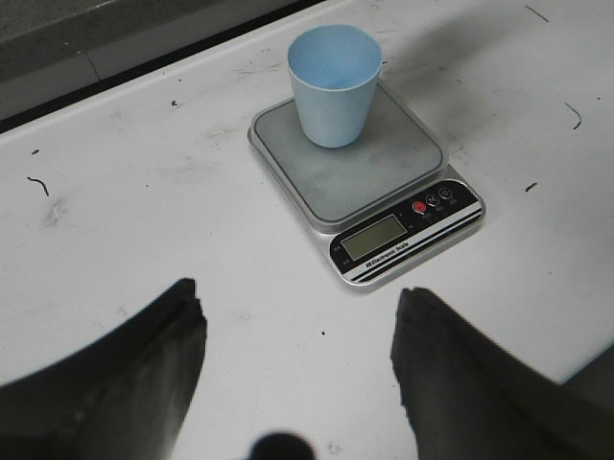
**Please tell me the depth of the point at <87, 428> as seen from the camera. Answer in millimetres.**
I'd estimate 65 millimetres.

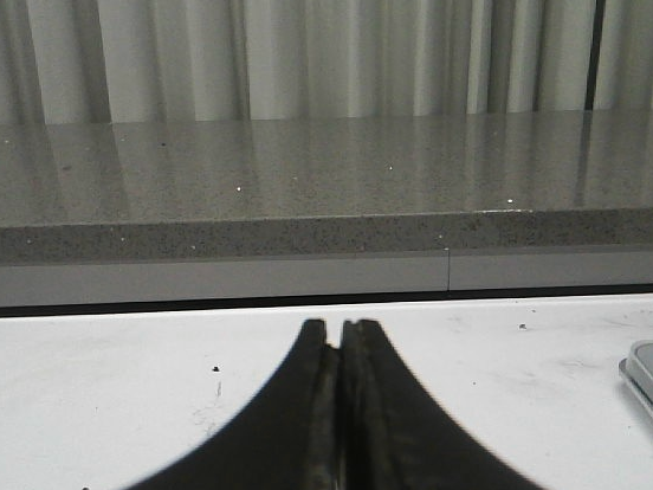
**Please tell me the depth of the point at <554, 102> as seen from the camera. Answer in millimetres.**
I'd estimate 1031 millimetres.

